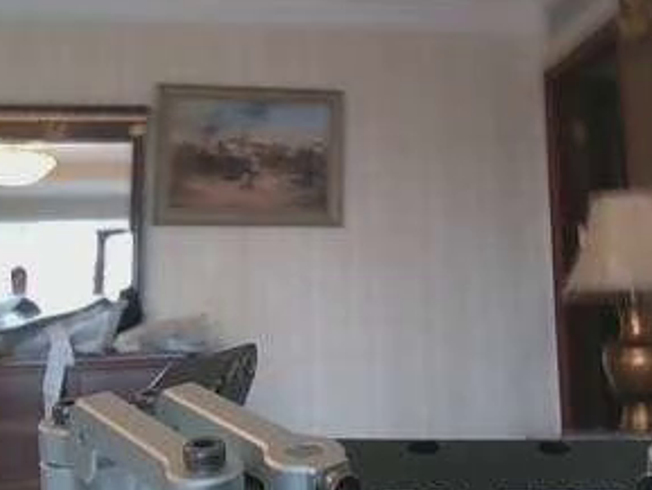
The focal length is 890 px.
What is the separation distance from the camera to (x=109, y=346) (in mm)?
3378

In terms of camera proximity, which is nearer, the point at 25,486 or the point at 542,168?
the point at 25,486

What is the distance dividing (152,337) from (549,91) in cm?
204.2

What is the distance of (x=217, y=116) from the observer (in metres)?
3.889

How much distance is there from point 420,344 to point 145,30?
182.2cm

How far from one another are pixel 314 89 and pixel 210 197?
664 millimetres

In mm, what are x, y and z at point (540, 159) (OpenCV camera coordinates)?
(1005, -400, 4039)

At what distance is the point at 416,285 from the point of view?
3920 mm

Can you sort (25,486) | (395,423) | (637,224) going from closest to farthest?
(637,224) < (25,486) < (395,423)

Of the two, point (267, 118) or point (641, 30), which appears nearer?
point (641, 30)

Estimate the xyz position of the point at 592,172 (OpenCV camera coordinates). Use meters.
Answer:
(1.206, -0.325, 3.887)

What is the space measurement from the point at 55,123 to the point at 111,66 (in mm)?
339

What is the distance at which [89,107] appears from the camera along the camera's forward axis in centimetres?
379.3

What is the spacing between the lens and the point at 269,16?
155.94 inches

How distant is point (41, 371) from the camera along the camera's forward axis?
3.260 metres

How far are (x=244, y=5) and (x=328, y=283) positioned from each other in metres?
1.295

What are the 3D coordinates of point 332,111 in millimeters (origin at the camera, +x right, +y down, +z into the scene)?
(37, -599, 3950)

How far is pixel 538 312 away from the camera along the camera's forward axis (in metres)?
3.965

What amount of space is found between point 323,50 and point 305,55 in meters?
0.085

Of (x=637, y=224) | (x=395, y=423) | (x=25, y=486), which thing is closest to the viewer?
(x=637, y=224)

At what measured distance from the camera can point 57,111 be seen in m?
3.780

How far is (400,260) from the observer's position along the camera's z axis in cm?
392.4
